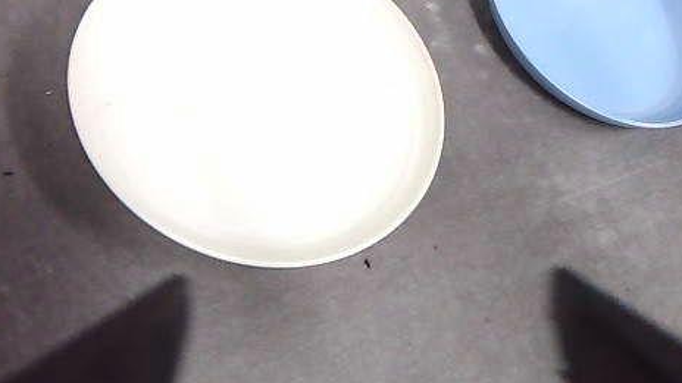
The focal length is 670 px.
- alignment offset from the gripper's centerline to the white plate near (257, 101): 2.6 inches left, 1.9 inches down
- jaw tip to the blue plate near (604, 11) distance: 17.3 inches
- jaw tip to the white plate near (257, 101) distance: 10.6 inches
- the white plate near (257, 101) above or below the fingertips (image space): above
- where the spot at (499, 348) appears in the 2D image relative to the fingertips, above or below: below
